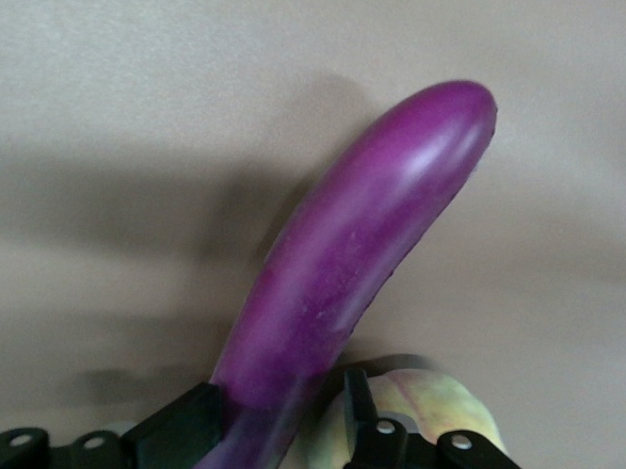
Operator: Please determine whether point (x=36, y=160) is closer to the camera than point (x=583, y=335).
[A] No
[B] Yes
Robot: [B] Yes
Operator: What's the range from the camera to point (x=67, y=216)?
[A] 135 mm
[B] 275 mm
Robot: [A] 135 mm
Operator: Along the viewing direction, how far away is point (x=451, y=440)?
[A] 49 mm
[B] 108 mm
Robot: [B] 108 mm
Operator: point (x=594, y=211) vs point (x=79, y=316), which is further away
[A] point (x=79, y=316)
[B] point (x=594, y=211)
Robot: [B] point (x=594, y=211)
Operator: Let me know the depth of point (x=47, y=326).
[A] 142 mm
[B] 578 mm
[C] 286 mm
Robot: [A] 142 mm
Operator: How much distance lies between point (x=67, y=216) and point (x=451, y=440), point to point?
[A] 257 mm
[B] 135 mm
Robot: [B] 135 mm
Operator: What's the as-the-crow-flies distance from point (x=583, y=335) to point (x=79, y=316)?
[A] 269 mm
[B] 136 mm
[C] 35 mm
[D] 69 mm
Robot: [A] 269 mm
